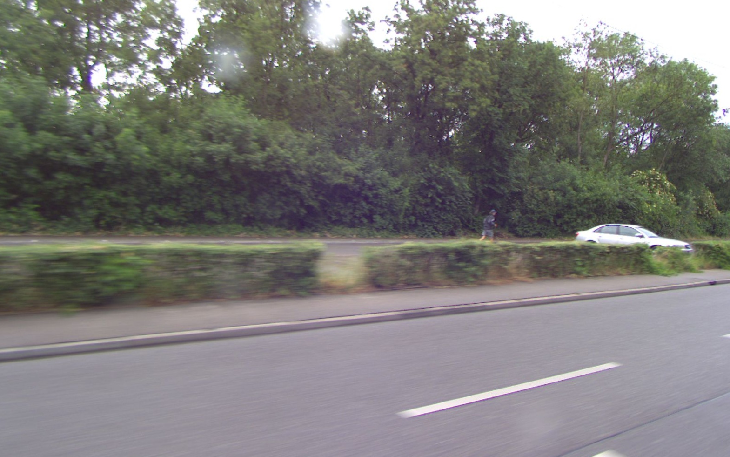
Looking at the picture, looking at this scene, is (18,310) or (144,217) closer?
(18,310)

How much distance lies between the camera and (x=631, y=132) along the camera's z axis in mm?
47252

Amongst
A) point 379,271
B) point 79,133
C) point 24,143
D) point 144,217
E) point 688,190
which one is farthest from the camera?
point 688,190

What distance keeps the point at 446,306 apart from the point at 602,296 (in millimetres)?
4433

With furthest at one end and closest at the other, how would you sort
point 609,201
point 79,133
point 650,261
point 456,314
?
1. point 609,201
2. point 79,133
3. point 650,261
4. point 456,314

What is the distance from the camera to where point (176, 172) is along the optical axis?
2197 cm

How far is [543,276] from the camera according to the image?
1180 centimetres

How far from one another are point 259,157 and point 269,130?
1.54m

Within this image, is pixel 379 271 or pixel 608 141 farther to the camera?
pixel 608 141

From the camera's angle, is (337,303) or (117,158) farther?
(117,158)

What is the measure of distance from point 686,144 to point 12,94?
61.1 m

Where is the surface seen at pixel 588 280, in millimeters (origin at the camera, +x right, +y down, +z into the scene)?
(5683, 1276, 11670)

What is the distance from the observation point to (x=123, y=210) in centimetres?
2350

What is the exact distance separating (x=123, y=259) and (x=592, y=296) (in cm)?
930

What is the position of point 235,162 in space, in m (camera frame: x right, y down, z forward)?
(-6.66, -3.23, 23.46)

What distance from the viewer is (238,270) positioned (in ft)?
25.6

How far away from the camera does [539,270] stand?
12.1 meters

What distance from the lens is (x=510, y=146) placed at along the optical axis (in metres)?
33.8

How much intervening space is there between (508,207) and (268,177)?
2361 centimetres

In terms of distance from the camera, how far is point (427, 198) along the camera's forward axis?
3194 centimetres

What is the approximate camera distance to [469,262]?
1057 cm

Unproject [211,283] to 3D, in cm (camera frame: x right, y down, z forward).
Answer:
(-254, 87, 760)

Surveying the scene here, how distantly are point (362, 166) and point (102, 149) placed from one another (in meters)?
14.2
